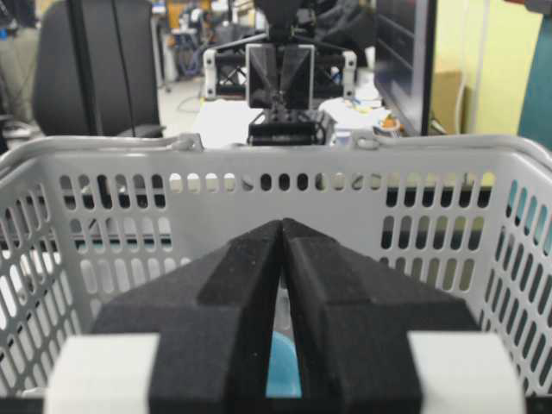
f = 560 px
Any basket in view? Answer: yes
